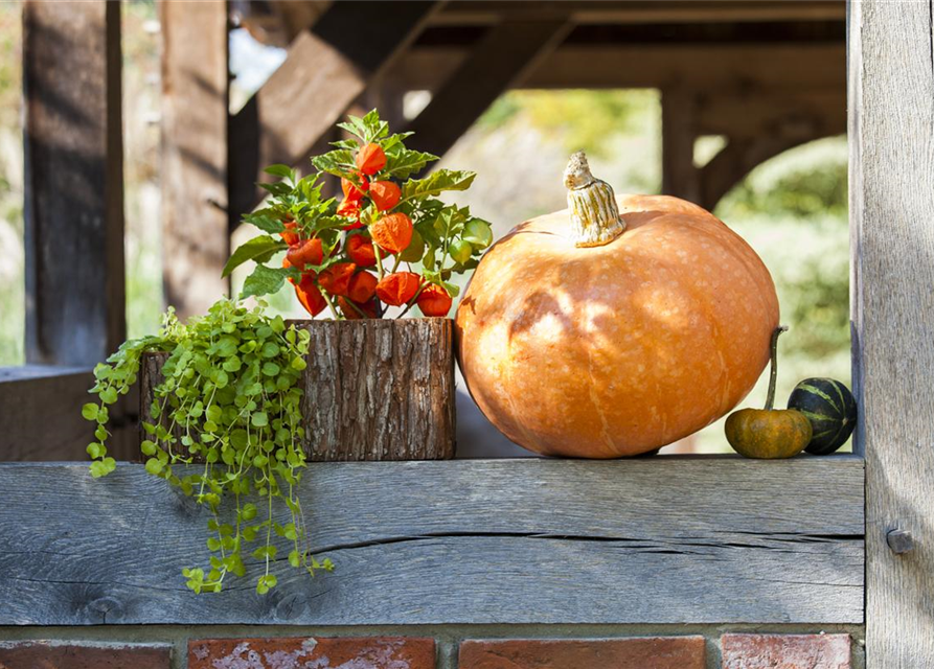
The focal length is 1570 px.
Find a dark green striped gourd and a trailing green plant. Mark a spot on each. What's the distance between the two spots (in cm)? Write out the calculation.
Dark green striped gourd: pixel (825, 413), depth ≈ 144.2 cm
Trailing green plant: pixel (222, 430), depth ≈ 137.5 cm
Gap across the image ≈ 54.4 cm
Depth gap = 144.2 - 137.5 = 6.7 cm
Distance = √(gap across the image² + depth gap²) = √(54.4² + 6.7²) = 54.8 cm
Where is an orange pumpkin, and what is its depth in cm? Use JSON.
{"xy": [613, 323], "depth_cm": 135.6}
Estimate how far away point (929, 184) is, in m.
1.423
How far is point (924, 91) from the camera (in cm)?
142.6
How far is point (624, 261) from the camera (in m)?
1.385
